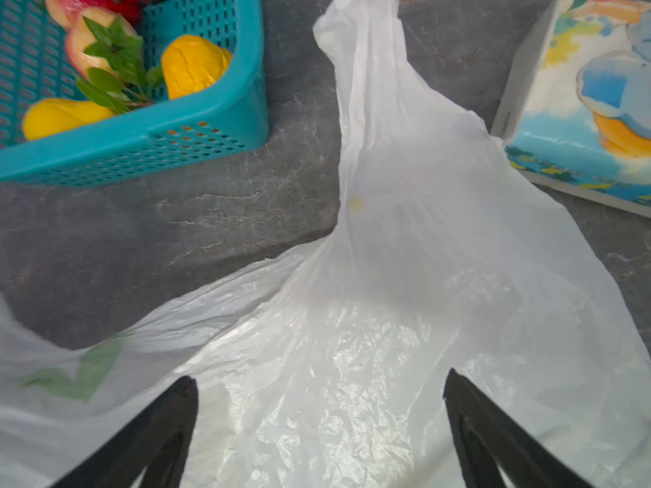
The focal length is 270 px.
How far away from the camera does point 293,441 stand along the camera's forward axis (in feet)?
0.61

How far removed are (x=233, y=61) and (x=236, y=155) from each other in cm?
11.6

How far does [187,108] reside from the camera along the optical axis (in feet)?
0.43

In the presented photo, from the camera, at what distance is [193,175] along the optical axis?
0.25 m

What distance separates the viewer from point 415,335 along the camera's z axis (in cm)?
18.2

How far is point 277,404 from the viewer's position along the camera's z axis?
19.0cm

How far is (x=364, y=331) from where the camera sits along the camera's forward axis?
0.608ft

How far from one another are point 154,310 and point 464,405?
243 mm

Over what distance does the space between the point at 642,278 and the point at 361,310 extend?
0.585 ft

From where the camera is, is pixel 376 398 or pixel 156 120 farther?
pixel 376 398

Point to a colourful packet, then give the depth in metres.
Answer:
(620, 105), 0.137 metres

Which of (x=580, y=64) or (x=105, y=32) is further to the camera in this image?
(x=105, y=32)

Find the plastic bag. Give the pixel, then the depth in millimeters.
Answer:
(391,316), 184 millimeters

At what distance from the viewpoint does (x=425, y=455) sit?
17.8 centimetres

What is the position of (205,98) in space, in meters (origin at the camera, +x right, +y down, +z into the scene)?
(-0.059, -0.067, 0.131)

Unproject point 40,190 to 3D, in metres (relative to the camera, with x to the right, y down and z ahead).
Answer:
(-0.296, -0.053, 0.279)

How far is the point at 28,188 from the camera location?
28.2 cm

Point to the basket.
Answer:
(137, 152)

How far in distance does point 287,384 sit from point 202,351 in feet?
0.22
